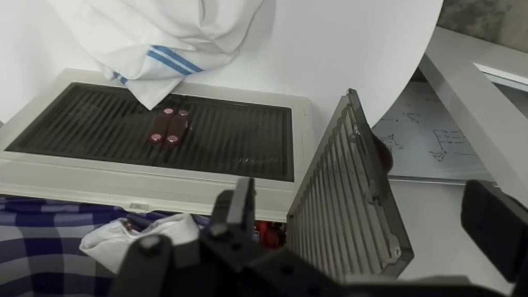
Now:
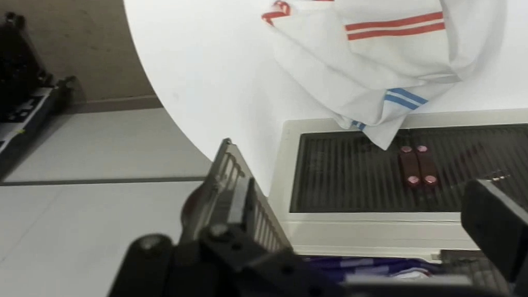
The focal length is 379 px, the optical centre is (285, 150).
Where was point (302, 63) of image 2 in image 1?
[67, 0]
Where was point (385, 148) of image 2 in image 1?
[150, 107]
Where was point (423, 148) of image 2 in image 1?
[184, 112]
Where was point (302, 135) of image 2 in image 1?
[72, 83]
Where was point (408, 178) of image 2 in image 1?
[152, 135]
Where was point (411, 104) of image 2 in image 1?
[180, 67]
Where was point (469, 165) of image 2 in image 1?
[219, 134]
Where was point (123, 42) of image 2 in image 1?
out of view
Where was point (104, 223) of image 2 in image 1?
out of view
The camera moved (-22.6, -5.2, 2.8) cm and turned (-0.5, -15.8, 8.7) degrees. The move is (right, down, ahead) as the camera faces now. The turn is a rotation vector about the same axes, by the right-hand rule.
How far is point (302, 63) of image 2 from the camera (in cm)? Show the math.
In image 1: (67, 0)
Lens distortion: small
Without the rotation = (67, 0) rotated by (0.5, 15.8, -8.7) degrees = (172, 37)
Disparity in x = 172 - 302 = -130 px
Pixels from centre = 172 - 285 = -113 px
Depth = (focal length * move right - pixels from centre * move ahead) / disparity = (379 * (-22.6) - (-113) * 2.8) / (-130) = (-8565.4 - (-316.4)) / (-130) = -8249 / (-130) = 63.5 cm
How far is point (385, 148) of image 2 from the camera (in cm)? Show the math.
In image 1: (150, 107)
Lens distortion: small
Without the rotation = (150, 107) rotated by (0.5, 15.8, -8.7) degrees = (255, 118)
Disparity in x = 255 - 385 = -130 px
Pixels from centre = 255 - 285 = -30 px
Depth = (focal length * move right - pixels from centre * move ahead) / disparity = (379 * (-22.6) - (-30) * 2.8) / (-130) = (-8565.4 - (-84)) / (-130) = -8481.4 / (-130) = 65.2 cm
